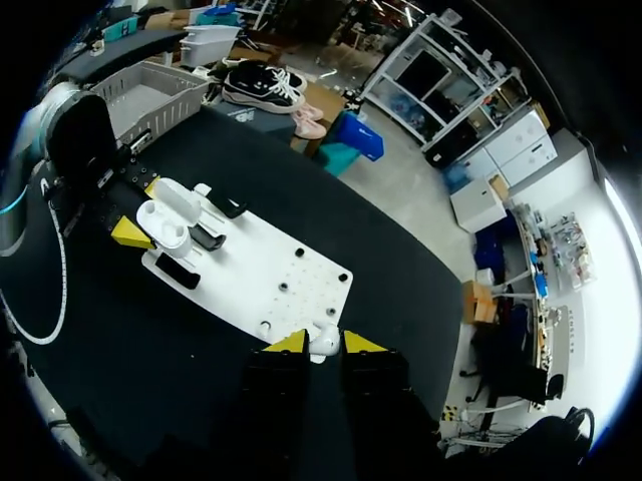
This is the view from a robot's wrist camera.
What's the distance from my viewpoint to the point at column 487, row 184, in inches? Approx. 73.2 in
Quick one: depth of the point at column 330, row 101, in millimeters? Approx. 1008 mm
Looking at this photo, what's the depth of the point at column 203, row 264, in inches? Approx. 10.0 in
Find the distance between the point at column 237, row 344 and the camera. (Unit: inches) Approx. 9.6 in
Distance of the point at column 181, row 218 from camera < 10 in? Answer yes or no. Yes
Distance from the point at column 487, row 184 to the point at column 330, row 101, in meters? Approx. 2.050 m
